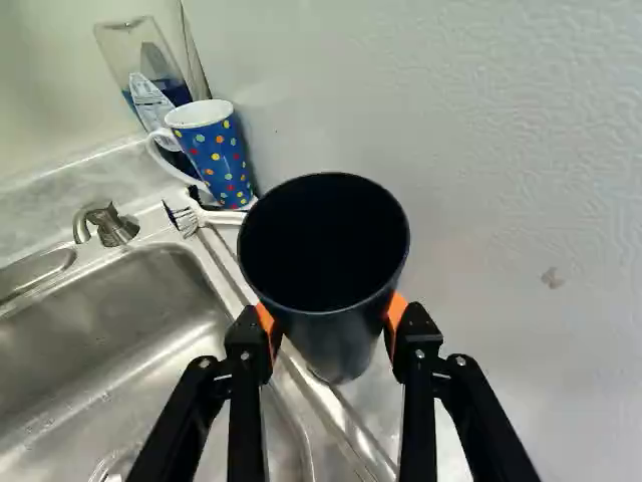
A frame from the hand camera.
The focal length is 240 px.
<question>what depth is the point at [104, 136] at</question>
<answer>370 millimetres, roughly.</answer>
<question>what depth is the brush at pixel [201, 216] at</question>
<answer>353 millimetres, roughly.</answer>
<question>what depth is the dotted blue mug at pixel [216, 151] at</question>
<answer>320 millimetres, roughly.</answer>
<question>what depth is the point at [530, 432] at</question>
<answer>180 millimetres, roughly.</answer>
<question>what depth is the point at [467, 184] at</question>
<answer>125 millimetres, roughly.</answer>
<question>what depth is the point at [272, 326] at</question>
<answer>150 millimetres, roughly.</answer>
